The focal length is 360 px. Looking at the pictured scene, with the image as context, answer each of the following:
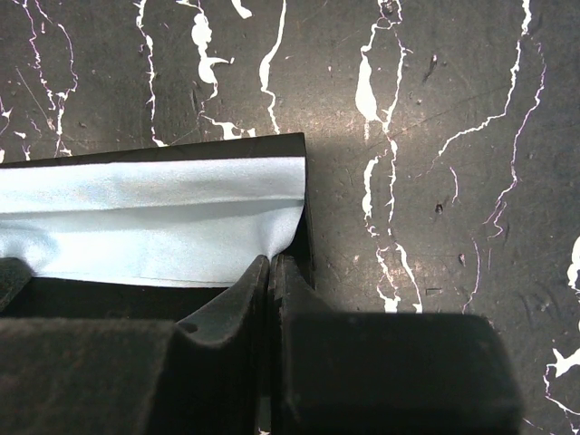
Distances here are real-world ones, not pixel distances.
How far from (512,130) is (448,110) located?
0.030 metres

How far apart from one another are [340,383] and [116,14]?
0.175 meters

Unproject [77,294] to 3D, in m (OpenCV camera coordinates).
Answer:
(-0.097, 0.034, 0.161)

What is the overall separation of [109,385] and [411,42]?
0.163m

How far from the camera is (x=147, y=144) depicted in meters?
0.159

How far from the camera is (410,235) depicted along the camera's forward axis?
0.531 feet

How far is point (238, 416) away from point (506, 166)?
0.492 ft

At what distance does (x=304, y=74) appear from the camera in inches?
6.01

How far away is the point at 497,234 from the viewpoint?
6.32 inches

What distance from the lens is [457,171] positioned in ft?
0.514

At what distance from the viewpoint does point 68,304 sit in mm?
159

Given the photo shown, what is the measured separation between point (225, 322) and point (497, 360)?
0.057 m

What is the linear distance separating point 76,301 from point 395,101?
6.60 inches

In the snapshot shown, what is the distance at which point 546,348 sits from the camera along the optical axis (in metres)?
0.168

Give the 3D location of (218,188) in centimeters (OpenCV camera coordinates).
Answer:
(-2.8, -1.3, 13.7)

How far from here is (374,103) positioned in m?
0.154

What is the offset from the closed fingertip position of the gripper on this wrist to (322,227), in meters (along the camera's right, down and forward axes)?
(0.022, -0.014, 0.013)

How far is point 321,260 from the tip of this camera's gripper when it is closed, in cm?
2.7

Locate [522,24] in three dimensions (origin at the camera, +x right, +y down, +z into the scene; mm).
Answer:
(97, -82, 147)

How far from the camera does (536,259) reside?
16.2 cm

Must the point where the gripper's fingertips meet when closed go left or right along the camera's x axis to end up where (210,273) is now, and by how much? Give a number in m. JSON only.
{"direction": "left", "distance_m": 0.027}

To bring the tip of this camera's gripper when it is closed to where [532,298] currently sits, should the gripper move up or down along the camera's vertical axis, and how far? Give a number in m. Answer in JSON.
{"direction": "down", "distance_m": 0.019}
